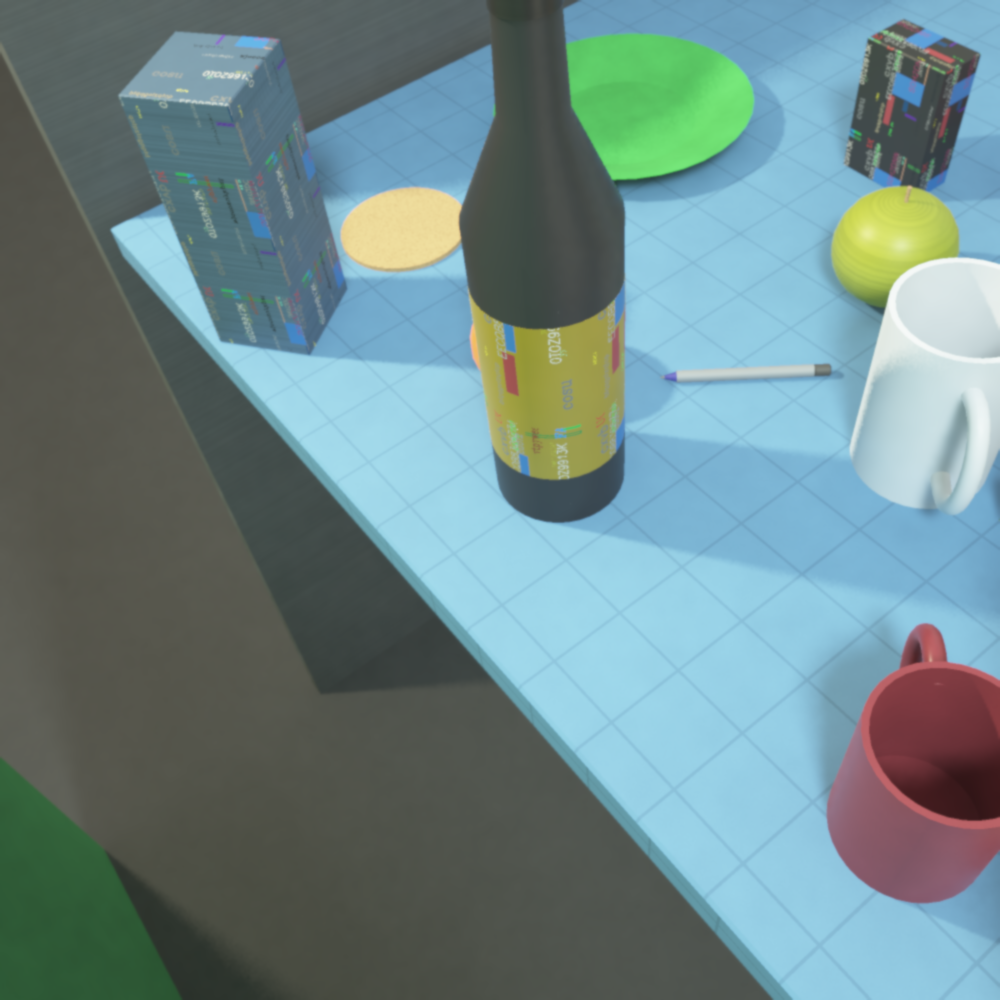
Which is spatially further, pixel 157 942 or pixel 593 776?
pixel 157 942

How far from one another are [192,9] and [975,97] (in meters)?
0.600

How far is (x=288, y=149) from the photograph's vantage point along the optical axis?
62.6 cm

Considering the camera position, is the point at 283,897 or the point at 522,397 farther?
the point at 283,897

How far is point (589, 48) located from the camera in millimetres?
874

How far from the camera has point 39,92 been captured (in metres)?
0.736

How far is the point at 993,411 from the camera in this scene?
1.705 ft

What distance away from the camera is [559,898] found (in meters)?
1.245

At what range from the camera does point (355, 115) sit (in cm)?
87.8

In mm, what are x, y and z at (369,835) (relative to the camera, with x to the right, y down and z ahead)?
(-164, 422, 1314)

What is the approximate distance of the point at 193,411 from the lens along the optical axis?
0.998 meters

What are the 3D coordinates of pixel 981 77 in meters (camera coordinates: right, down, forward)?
(0.382, -0.335, 0.828)

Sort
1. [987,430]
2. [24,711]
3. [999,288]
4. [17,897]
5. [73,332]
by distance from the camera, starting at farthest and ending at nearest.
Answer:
1. [73,332]
2. [24,711]
3. [17,897]
4. [999,288]
5. [987,430]

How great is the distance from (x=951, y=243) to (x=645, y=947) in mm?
886

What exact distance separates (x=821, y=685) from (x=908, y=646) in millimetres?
59

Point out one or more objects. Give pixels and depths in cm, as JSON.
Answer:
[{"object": "box", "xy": [909, 106], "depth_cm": 69.9}, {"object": "plate", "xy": [655, 101], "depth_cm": 84.2}]

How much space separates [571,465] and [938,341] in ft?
0.712

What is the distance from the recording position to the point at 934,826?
0.391 meters
